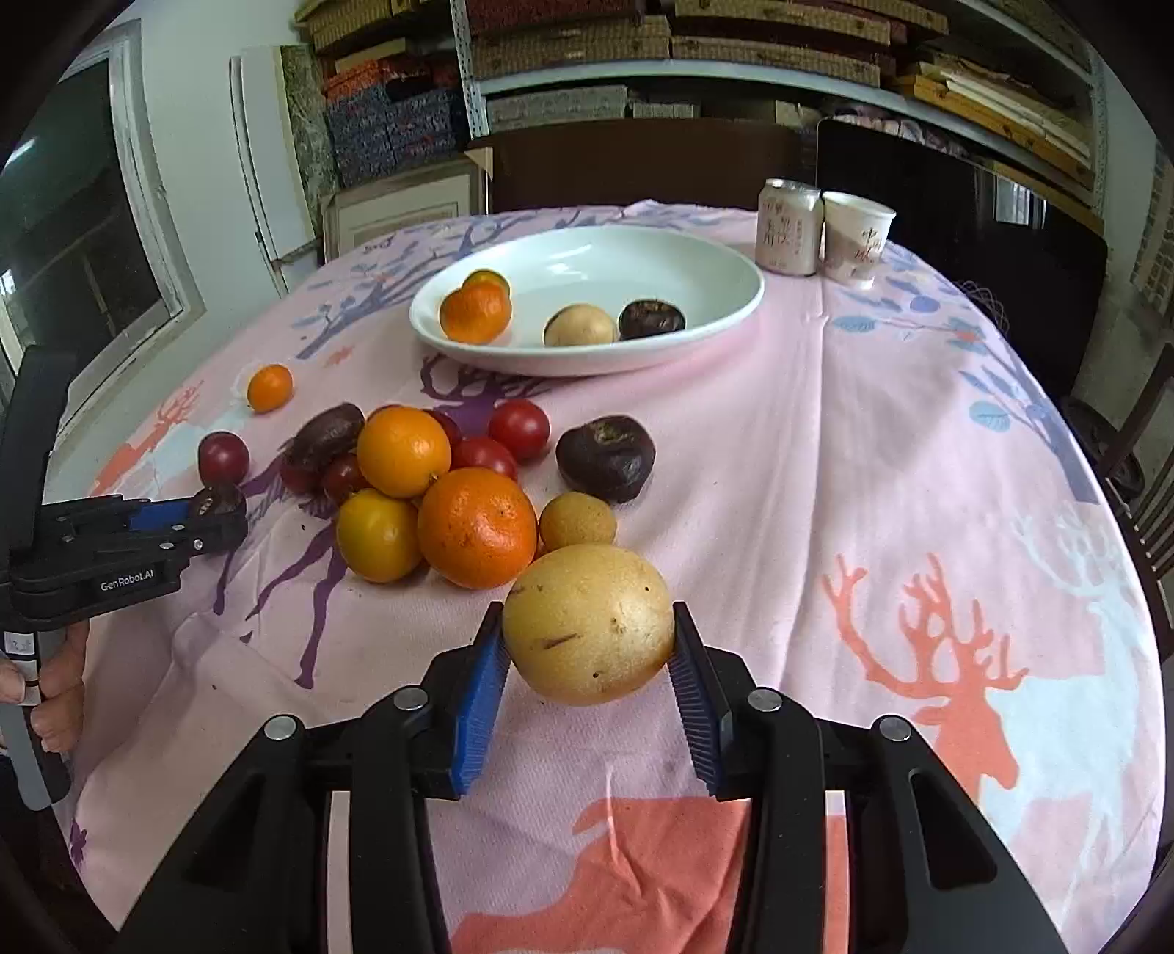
Query: Destination is the pale yellow fruit @ (588, 614). Moving the white plate @ (609, 266) there: closer to the camera or farther from the camera?
Result: closer
Query: quick one: in the image, would the paper cup go down or up to get to the pale yellow fruit @ (588, 614)?
Result: down
Query: What horizontal direction, left or right, takes the white plate @ (609, 266) to the paper cup in this picture?
Result: right
